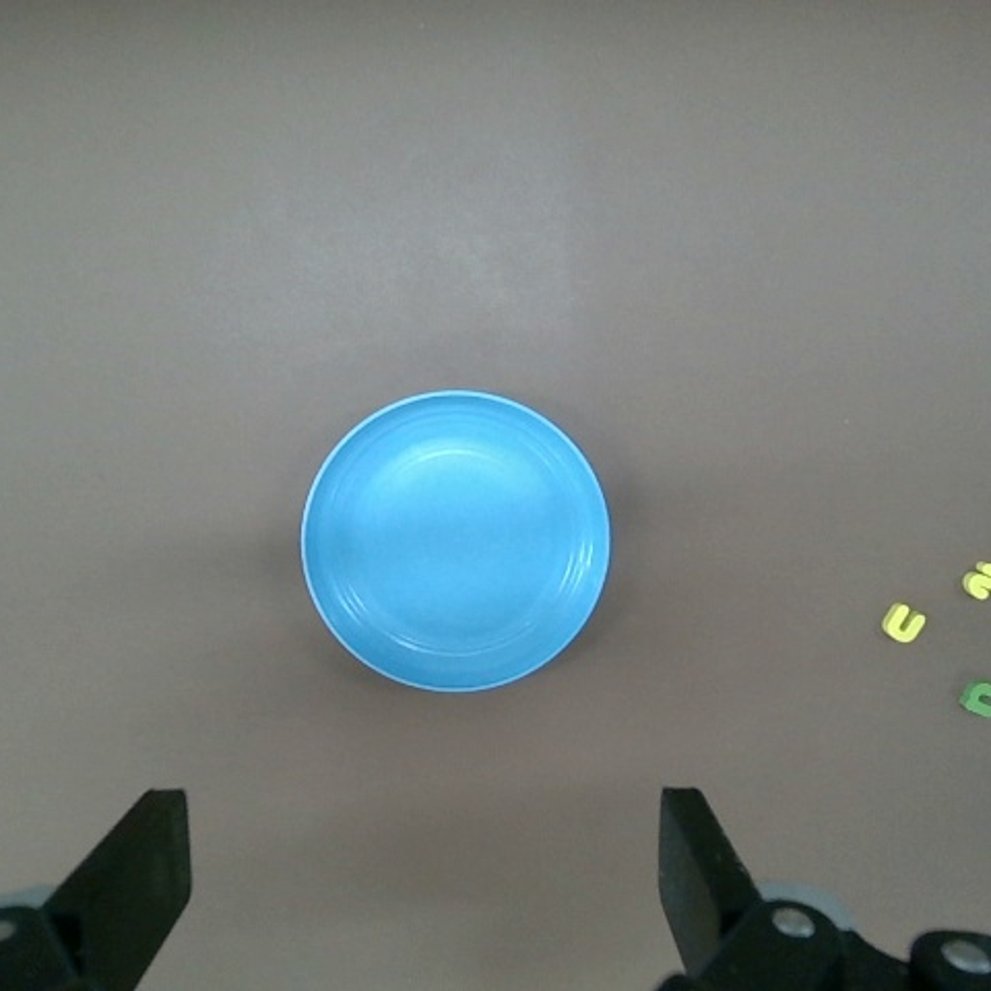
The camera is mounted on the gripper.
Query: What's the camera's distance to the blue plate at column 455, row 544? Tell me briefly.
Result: About 532 mm from the camera.
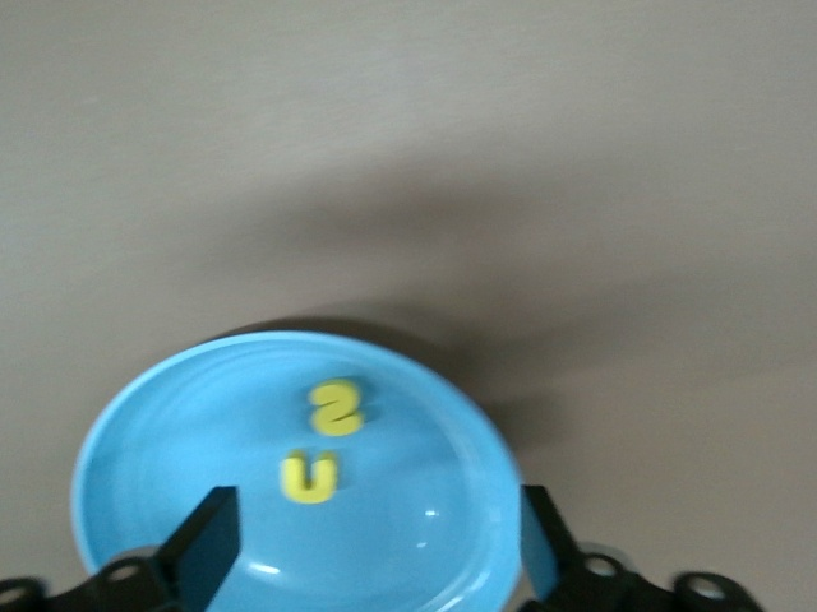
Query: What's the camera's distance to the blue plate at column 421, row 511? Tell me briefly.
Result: About 232 mm from the camera.
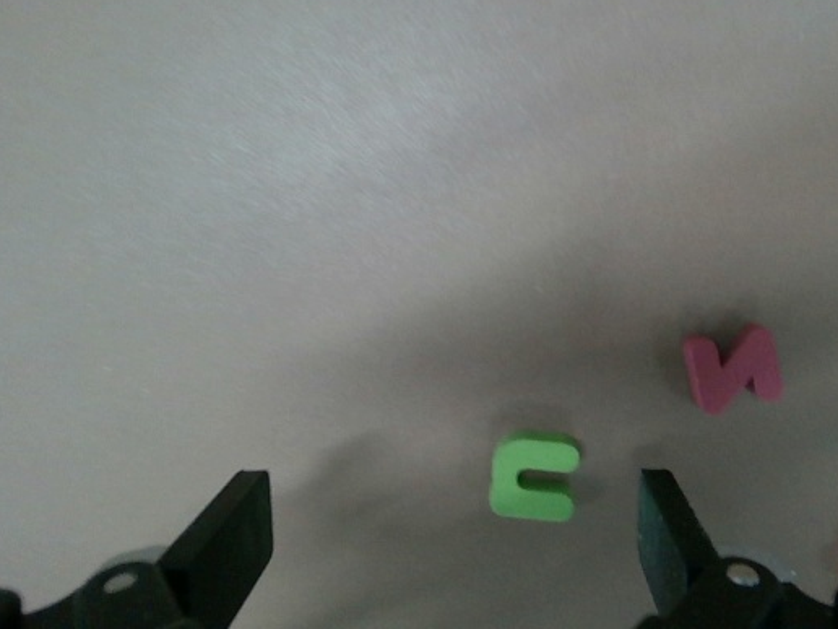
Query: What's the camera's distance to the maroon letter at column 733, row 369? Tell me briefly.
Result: About 180 mm from the camera.
